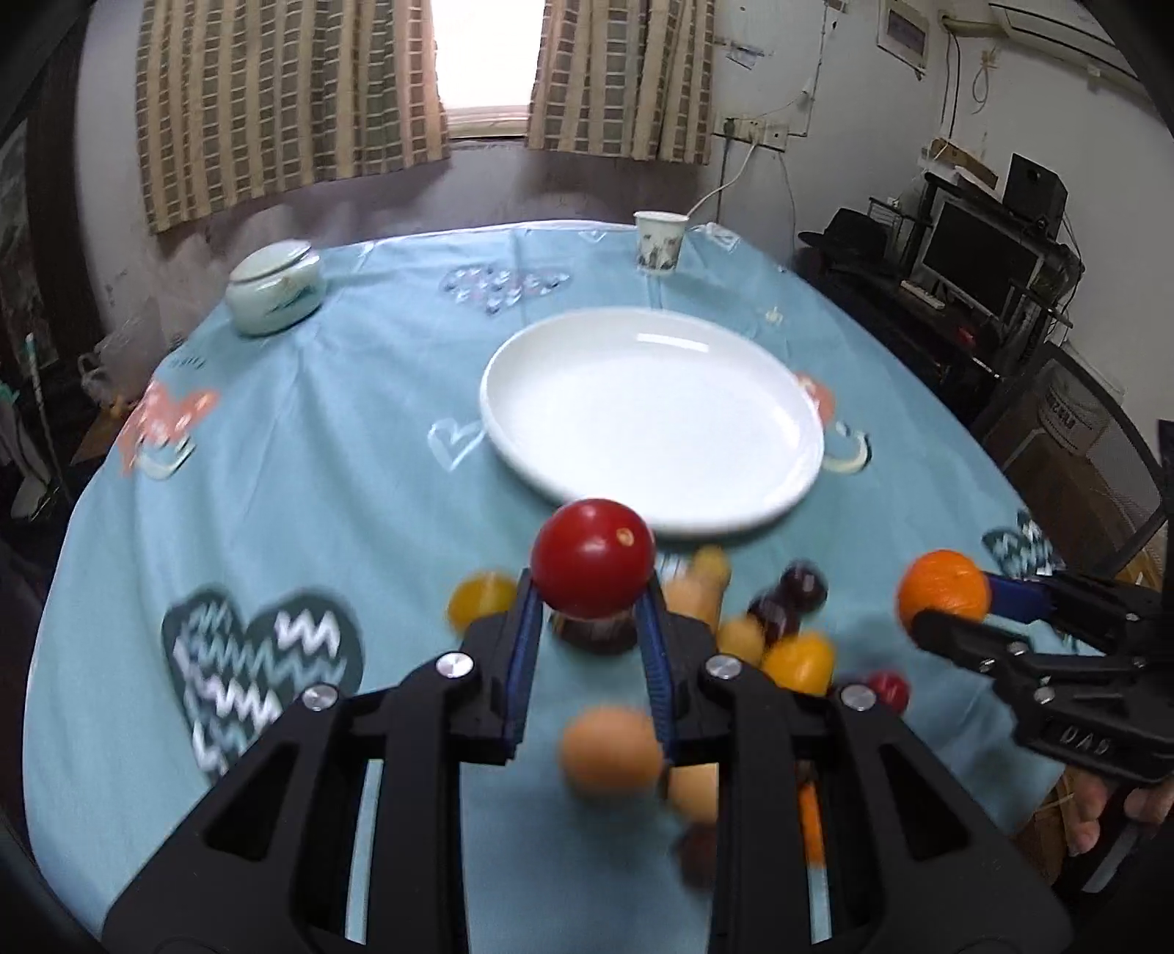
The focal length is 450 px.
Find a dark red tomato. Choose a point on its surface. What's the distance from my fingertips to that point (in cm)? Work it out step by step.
Where the fingertips would meet: at (585, 583), depth: about 13.1 cm
Dark red tomato: at (593, 555), depth: about 10.0 cm
Ahead = object depth - fingertip depth = 10.0 - 13.1 = -3.1 cm
Right of the fingertips: about 0.2 cm
Down from the fingertips: about -1.5 cm
Total distance = sqrt(ahead^2 + right^2 + down^2) = sqrt((-3.1)^2 + 0.2^2 + (-1.5)^2) = 3.4 cm
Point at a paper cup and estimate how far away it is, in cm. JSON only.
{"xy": [662, 230], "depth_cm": 51.9}
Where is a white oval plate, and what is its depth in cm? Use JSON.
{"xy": [670, 415], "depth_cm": 34.6}
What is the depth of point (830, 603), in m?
0.24
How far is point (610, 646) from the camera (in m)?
0.20
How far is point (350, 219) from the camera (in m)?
0.94
